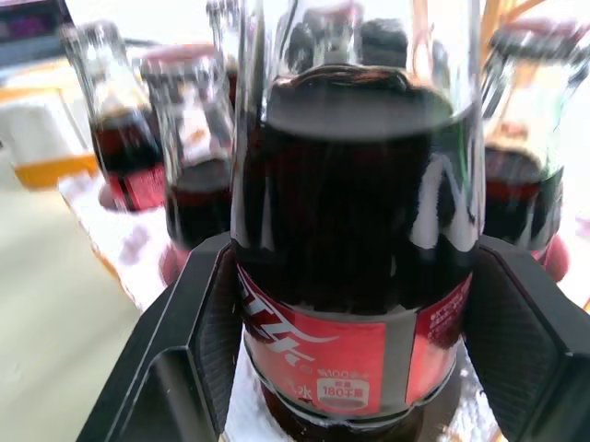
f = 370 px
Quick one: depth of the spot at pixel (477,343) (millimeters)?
~77 mm

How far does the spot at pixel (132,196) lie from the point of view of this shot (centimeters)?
~20.9 cm

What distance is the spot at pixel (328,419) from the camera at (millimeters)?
~77 mm

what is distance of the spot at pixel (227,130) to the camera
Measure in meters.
~0.136 m

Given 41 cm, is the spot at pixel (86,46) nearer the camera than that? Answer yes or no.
yes

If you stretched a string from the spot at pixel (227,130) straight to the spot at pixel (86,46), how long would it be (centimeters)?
~10.5 cm

